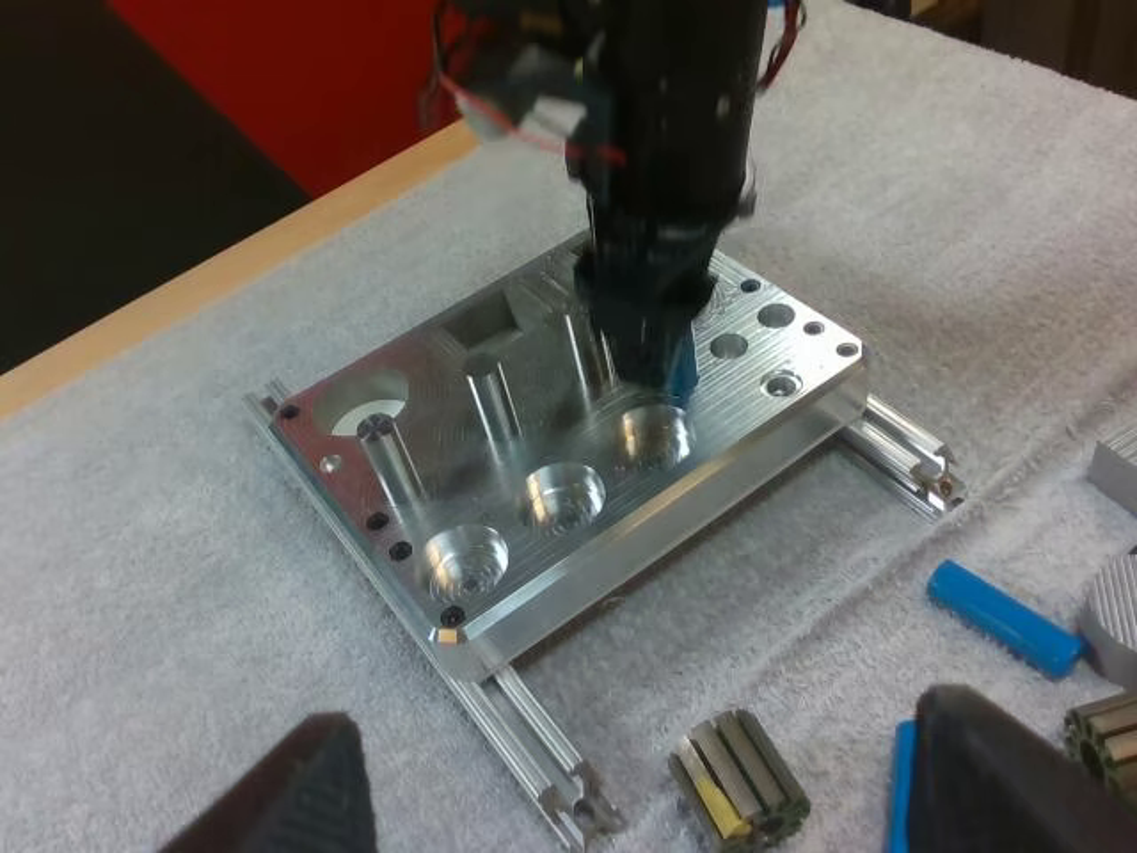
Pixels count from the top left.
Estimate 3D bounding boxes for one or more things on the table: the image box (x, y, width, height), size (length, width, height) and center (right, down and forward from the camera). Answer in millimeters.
grooved metal cylinder: [357, 414, 68, 92]; [18, 16, 93]; [-72, 34, 485] mm
grooved metal cylinder: [465, 354, 56, 88]; [17, 15, 94]; [-28, 7, 499] mm

